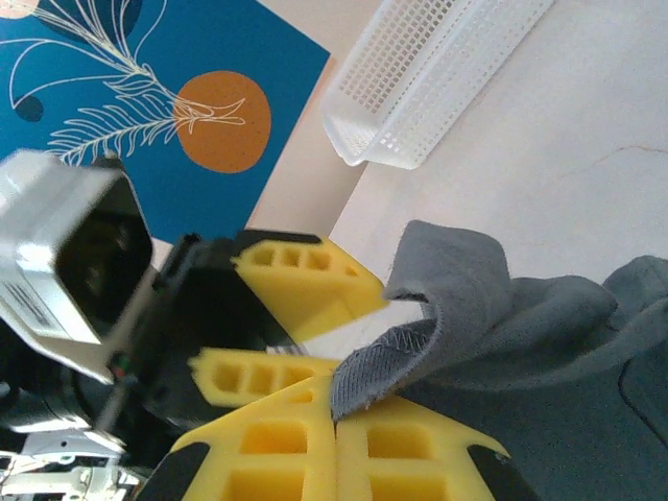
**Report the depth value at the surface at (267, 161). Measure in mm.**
707 millimeters

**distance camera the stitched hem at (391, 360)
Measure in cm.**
7.8 centimeters

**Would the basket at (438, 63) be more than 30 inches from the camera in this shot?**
no

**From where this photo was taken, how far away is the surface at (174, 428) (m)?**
0.159 meters

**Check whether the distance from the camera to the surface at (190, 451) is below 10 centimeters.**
yes

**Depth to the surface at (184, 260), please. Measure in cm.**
18.9 centimeters

